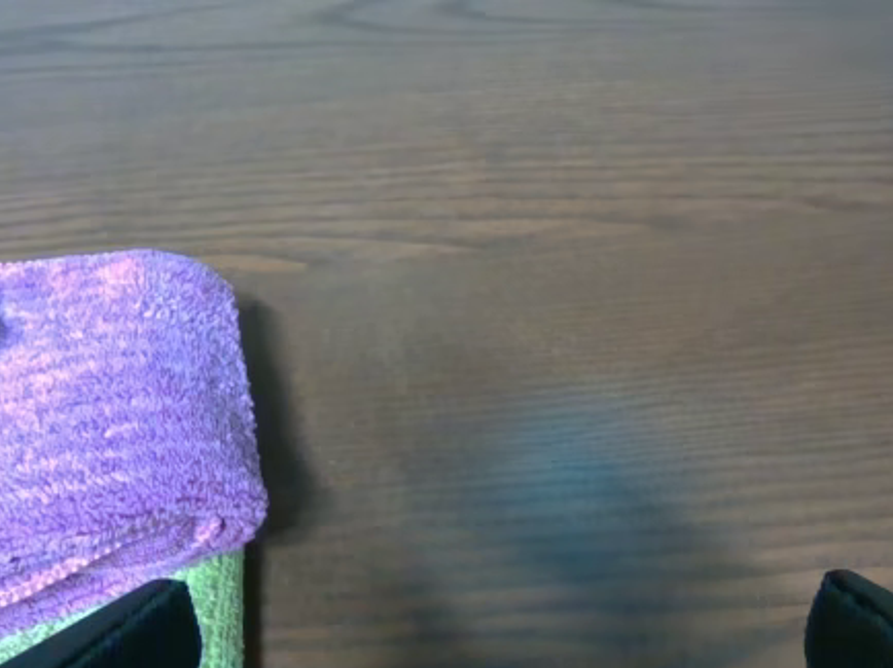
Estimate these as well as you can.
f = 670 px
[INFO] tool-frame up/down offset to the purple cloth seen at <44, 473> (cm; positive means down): 2.3
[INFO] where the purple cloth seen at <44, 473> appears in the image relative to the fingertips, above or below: above
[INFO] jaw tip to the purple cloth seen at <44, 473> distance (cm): 12.9
